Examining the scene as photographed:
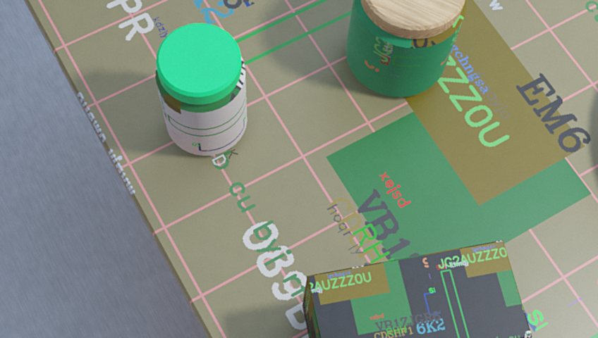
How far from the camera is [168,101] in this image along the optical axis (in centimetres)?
59.5

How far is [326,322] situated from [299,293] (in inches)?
3.37

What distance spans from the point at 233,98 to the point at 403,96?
15.0cm

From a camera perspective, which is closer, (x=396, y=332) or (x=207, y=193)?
(x=396, y=332)

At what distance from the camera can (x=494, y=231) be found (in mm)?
649

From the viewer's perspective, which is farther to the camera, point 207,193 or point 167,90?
point 207,193

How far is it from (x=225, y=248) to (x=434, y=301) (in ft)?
0.536

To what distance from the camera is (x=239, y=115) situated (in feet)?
2.063

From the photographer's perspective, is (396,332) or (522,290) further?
(522,290)

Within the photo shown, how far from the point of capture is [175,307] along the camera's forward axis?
1.272m

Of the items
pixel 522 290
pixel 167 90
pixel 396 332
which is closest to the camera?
pixel 396 332

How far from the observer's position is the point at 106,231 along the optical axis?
4.309ft

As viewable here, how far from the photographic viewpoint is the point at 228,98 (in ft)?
1.955

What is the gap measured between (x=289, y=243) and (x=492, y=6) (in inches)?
10.35

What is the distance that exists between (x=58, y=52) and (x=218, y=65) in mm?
175

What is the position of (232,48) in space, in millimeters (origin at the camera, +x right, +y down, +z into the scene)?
(-44, -80, 590)

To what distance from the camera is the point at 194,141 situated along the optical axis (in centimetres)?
63.6

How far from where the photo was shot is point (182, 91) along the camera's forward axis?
0.577 metres

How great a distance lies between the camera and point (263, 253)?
0.636 metres

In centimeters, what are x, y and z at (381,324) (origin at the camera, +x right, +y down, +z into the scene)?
(5.0, 9.5, 54.2)

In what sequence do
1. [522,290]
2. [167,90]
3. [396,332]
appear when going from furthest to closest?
[522,290] → [167,90] → [396,332]

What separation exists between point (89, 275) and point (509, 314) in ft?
2.816

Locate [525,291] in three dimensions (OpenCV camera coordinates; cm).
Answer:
(16.1, 8.7, 63.2)
